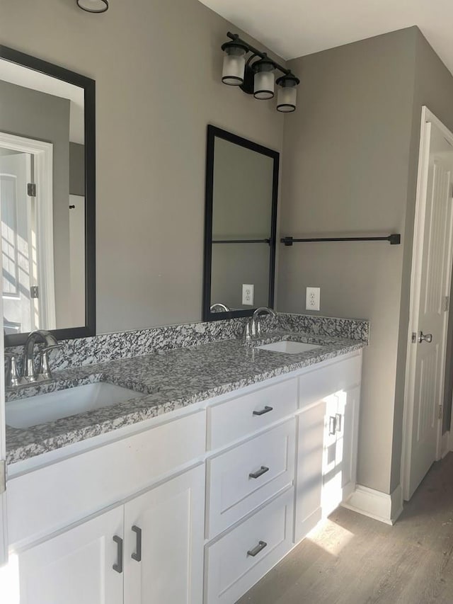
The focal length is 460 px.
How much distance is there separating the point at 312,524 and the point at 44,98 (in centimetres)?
199

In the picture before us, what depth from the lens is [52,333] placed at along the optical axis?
1.55m

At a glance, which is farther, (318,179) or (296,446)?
(318,179)

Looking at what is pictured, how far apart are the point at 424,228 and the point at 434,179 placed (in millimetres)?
313

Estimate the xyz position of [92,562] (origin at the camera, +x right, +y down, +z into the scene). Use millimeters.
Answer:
(-324, 629, 1122)

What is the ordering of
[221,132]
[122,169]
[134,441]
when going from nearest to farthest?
[134,441] < [122,169] < [221,132]

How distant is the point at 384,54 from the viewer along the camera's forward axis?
7.40 ft

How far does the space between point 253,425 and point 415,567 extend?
1061 mm

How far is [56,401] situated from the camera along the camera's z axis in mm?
1449

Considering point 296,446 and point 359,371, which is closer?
point 296,446

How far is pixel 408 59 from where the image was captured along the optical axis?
7.20ft

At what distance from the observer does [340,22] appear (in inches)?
84.9

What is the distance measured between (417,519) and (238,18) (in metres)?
2.59

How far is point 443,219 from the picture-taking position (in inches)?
106

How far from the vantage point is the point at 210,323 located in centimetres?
221

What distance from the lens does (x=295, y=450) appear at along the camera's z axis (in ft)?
6.21

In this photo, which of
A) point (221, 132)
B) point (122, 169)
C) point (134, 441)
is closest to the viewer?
point (134, 441)

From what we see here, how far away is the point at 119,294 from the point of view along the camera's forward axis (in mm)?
1795

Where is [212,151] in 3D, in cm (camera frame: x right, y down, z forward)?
(-6, -69, 214)

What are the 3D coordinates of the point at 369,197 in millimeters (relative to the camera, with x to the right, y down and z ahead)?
(719, -525, 2342)

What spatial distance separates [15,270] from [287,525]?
1.43 meters

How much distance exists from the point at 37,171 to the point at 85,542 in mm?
1080

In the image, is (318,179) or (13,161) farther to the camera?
(318,179)
